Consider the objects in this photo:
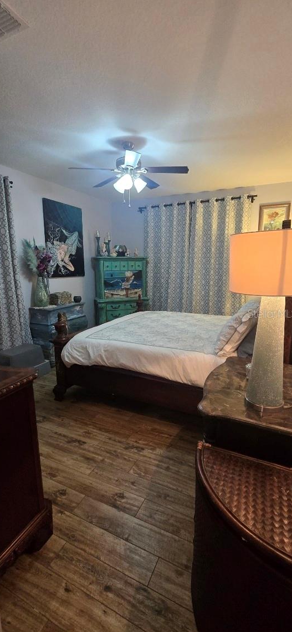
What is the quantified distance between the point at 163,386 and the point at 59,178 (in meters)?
3.16

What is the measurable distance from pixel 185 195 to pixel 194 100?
2573 mm

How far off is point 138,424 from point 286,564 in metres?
1.69

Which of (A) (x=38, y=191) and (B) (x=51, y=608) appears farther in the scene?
(A) (x=38, y=191)

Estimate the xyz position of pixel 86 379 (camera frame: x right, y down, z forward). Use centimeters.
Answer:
(-59, 62, 254)

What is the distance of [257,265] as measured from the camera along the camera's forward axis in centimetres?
98

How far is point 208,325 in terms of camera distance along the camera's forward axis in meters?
2.90

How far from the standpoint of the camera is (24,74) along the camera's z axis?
163 cm

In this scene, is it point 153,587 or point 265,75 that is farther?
point 265,75

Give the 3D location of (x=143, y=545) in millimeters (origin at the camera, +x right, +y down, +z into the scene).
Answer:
(-10, 1138, 1287)

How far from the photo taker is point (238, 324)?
6.49ft

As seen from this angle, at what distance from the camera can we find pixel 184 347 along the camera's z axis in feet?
7.07

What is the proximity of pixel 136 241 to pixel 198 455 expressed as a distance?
4397 millimetres

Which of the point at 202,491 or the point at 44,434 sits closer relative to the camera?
the point at 202,491

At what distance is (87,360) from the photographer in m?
2.40

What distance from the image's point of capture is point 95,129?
87.5 inches

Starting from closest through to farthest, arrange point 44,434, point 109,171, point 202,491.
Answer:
point 202,491, point 44,434, point 109,171

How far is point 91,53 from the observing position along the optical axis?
1468mm

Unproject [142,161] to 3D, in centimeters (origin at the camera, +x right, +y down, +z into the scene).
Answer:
(-4, -178, 295)

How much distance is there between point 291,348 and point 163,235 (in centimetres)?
336

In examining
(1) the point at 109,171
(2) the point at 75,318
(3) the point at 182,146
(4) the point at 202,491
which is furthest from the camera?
(2) the point at 75,318

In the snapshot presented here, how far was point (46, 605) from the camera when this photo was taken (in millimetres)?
1062

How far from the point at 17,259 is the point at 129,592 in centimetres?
330
